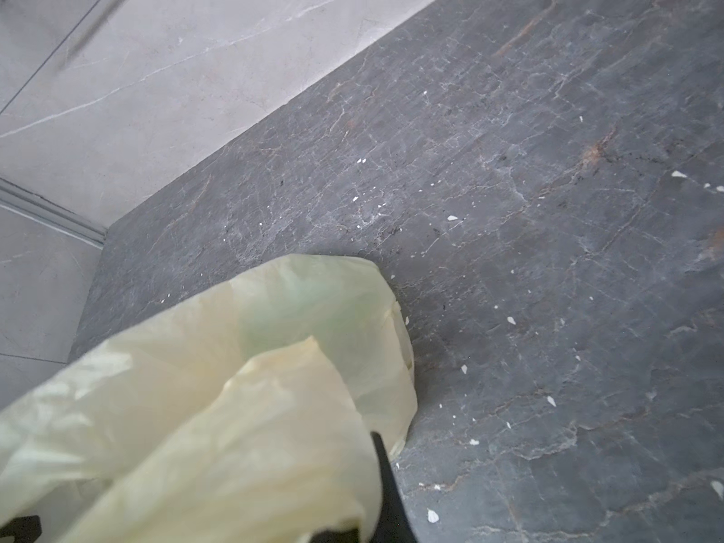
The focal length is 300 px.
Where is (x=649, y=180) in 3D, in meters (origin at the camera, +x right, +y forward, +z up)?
(0.216, 0.226, 0.064)

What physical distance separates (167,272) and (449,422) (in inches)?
19.26

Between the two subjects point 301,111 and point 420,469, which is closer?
point 420,469

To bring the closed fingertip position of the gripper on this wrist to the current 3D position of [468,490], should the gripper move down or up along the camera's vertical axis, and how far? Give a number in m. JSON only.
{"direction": "down", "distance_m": 0.091}

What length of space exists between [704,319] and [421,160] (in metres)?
0.255

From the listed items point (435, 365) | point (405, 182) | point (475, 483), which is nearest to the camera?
point (475, 483)

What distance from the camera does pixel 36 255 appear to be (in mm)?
645

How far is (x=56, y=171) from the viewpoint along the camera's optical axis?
61.5cm

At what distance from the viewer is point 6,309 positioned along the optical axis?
579 mm

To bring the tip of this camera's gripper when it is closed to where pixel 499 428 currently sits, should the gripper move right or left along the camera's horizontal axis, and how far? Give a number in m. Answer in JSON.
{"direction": "right", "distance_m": 0.097}

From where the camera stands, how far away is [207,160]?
0.592m

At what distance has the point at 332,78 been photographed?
486mm

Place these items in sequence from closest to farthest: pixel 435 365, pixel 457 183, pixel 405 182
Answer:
pixel 435 365
pixel 457 183
pixel 405 182

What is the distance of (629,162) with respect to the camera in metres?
0.237

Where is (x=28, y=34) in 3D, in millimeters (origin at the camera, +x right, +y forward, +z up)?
(-474, 439, 318)

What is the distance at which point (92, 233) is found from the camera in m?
0.735

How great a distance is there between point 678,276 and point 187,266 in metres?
0.564

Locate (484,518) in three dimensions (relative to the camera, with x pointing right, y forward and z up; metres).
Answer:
(0.081, 0.199, -0.152)

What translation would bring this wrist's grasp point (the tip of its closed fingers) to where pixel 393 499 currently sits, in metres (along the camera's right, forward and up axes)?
(0.007, -0.029, 0.005)

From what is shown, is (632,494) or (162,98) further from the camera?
(162,98)

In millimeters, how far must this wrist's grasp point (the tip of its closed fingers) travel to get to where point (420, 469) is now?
166

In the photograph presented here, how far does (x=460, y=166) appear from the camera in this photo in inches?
12.23

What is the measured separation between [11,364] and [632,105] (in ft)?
3.163

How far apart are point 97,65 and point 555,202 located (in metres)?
0.662

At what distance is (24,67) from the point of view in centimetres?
46.9

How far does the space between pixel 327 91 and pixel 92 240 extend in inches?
26.47
